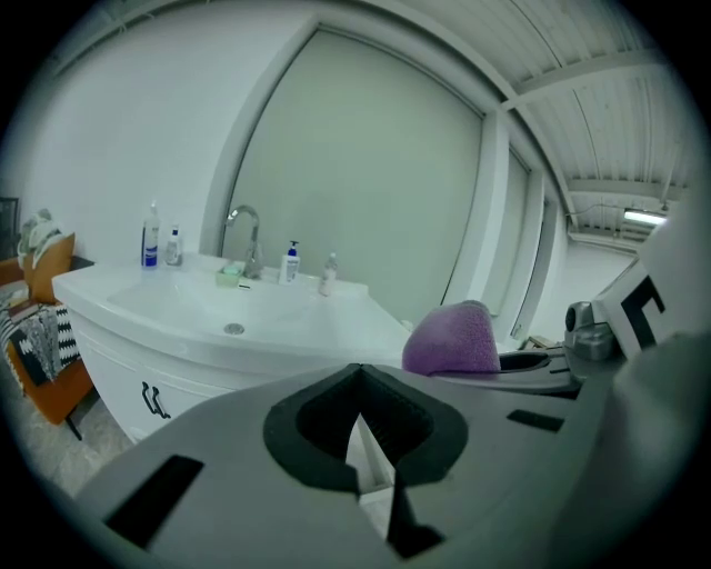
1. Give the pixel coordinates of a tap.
(253, 258)
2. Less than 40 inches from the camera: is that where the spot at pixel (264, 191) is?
yes
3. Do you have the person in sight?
no
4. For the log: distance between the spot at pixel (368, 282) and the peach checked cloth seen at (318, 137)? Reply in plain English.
I don't see the peach checked cloth anywhere in the frame.
